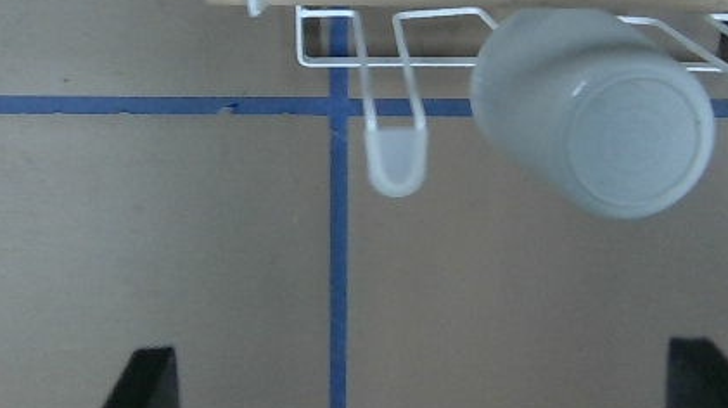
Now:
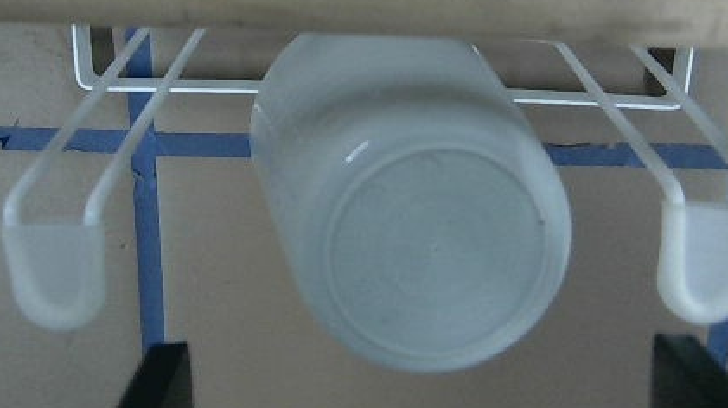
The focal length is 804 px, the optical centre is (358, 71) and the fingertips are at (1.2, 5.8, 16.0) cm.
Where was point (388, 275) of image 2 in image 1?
[605, 155]
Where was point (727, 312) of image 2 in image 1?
out of view
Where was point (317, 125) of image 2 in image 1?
[552, 69]
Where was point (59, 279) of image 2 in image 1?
[404, 164]
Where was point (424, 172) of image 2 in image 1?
[629, 92]
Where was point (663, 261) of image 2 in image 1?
out of view
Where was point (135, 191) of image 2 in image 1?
[331, 143]
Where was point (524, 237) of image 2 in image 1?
[688, 132]
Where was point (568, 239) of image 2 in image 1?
[713, 133]
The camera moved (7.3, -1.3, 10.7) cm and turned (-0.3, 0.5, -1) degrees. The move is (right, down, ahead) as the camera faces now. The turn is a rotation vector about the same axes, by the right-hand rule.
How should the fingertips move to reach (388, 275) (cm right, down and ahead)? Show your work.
In image 1: (605, 155)
Lens distortion: small
Without the rotation = (605, 155) rotated by (0.3, -0.5, 1) degrees = (596, 155)
Disparity in x = 596 - 388 = 208 px
Pixels from centre = 596 - 358 = 238 px
Depth = (focal length * move right - pixels from centre * move ahead) / disparity = (804 * 7.3 - 238 * 10.7) / 208 = (5869.2 - 2546.6) / 208 = 3322.6 / 208 = 16.0 cm
Right of the camera = (x - centre x) * depth / focal length = (388 - 358) * 16.0 / 804 = 0.6 cm
Down from the camera = (y - centre y) * depth / focal length = (275 - 71) * 16.0 / 804 = 4.1 cm
Offset = (right, down, depth) - fingertips = (0.6, 4.1, 16.0) - (1.2, 5.8, 16.0) = (-0.6, -1.7, 0.0) cm
Would closing now pinch that exact spot? maybe
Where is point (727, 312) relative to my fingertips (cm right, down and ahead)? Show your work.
In image 1: out of view, so can't triangulate
Depth by eye: about 15.9 cm
Right of the camera = (x - centre x) * depth / focal length = (727 - 358) * 15.9 / 804 = 7.3 cm
Down from the camera = (y - centre y) * depth / focal length = (312 - 71) * 15.9 / 804 = 4.8 cm
Offset = (right, down, depth) - fingertips = (7.3, 4.8, 15.9) - (1.2, 5.8, 16.0) = (6.1, -1.0, -0.1) cm
Would closing now pinch that exact spot? no
